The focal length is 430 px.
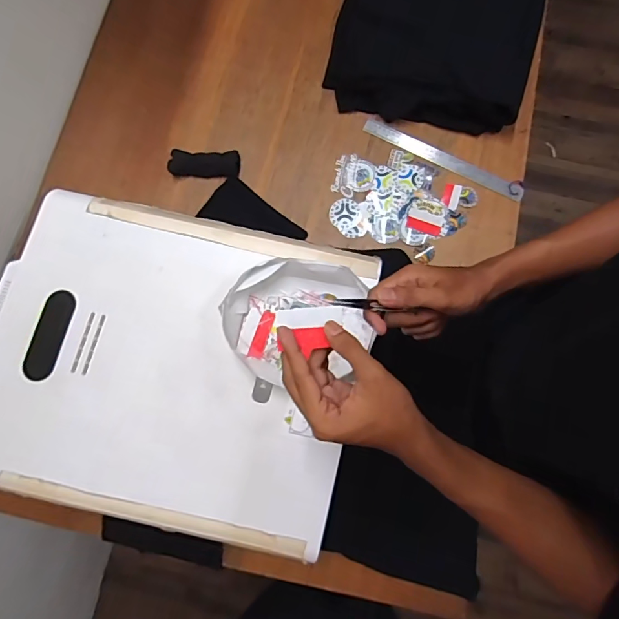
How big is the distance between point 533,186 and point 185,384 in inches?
57.52

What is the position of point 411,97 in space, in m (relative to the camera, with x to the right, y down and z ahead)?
(0.188, -0.391, 0.735)

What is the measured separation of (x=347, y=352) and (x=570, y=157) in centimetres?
161.2

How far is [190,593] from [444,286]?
165.3cm

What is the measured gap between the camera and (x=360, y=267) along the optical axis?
0.605 metres

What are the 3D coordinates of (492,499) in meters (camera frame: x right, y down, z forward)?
(0.163, 0.166, 0.376)

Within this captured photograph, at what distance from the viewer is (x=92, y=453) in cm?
63.1

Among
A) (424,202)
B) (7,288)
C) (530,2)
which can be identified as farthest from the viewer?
(530,2)

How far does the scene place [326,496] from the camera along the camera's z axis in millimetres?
598

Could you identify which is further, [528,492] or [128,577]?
[128,577]

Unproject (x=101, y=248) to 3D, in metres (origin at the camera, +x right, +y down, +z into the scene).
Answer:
(-0.285, -0.091, 0.650)

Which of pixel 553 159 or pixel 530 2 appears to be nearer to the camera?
pixel 530 2

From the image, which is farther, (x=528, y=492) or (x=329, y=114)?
(x=329, y=114)

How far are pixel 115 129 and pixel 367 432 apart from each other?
2.649 ft

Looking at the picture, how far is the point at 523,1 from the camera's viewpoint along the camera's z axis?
3.439ft

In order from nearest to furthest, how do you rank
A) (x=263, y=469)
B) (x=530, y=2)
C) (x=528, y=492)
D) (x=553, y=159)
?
1. (x=528, y=492)
2. (x=263, y=469)
3. (x=530, y=2)
4. (x=553, y=159)

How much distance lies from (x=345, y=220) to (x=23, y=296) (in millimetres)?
496

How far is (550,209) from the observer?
1481mm

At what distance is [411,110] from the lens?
0.760m

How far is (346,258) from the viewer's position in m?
0.610

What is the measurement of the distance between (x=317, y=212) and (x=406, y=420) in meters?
0.514

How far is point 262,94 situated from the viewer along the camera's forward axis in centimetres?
83.2

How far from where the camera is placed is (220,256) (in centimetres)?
63.1
